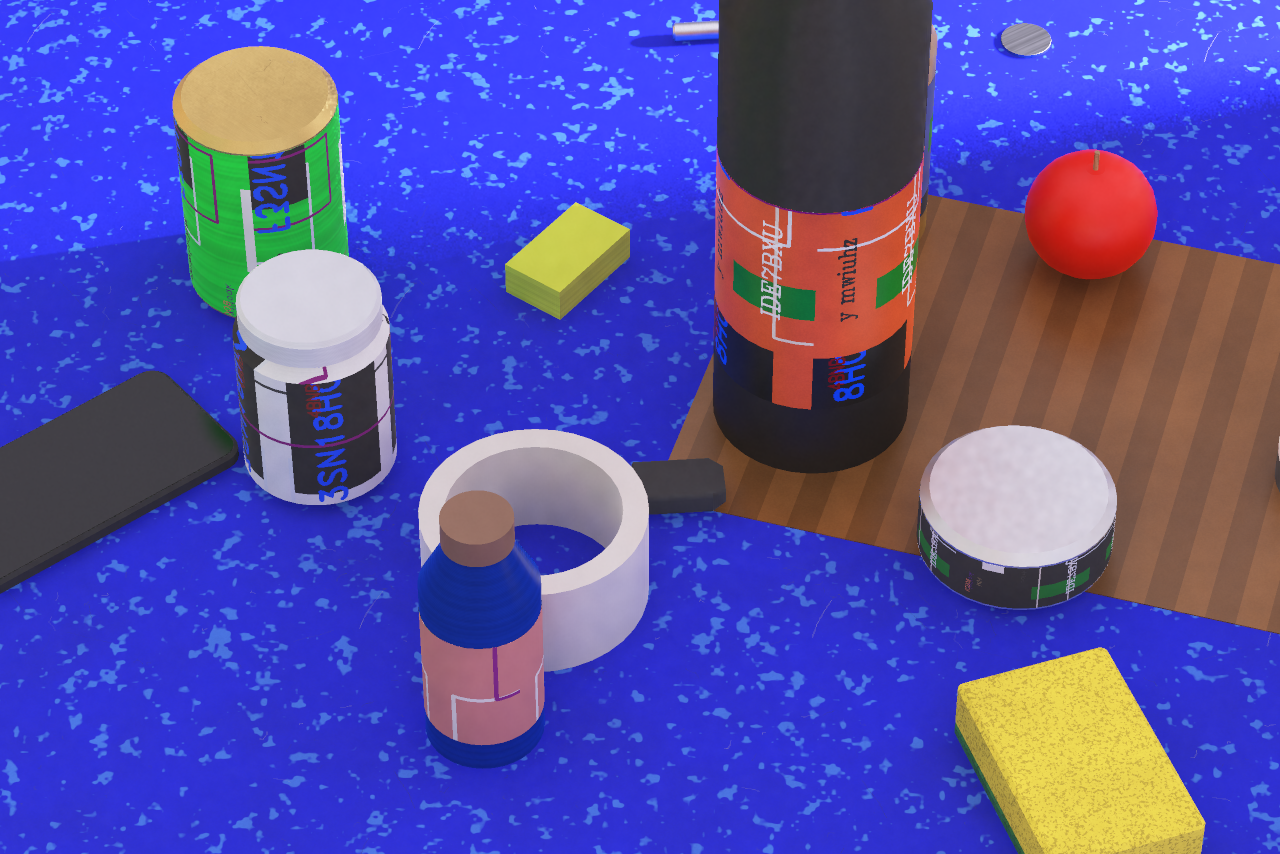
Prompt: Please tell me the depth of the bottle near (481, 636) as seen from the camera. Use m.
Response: I'd estimate 1.66 metres.

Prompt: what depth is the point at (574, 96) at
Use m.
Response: Its depth is about 2.02 metres.

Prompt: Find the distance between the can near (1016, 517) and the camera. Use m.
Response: The depth is 1.77 metres.

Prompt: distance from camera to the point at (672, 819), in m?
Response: Maybe 1.70 metres.

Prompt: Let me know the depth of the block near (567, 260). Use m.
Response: 1.91 metres.

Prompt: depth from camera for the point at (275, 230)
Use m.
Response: Somewhere near 1.86 metres.

